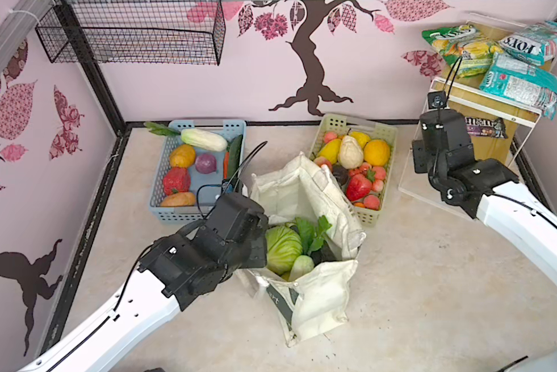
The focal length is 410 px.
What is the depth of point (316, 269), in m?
0.69
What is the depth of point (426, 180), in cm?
110.5
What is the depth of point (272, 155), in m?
1.16
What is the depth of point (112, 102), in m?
1.18
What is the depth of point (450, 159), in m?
0.62
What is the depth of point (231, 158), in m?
1.05
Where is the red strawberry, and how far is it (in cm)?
(359, 186), 103.7 cm
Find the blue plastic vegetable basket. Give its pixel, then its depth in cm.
(197, 164), 109.4 cm
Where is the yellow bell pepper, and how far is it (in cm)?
(184, 156), 108.2 cm
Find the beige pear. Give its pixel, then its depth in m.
(351, 157), 1.051 m
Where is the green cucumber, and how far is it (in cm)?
(234, 152), 107.0 cm
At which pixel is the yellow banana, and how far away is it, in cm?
(330, 151), 109.6 cm
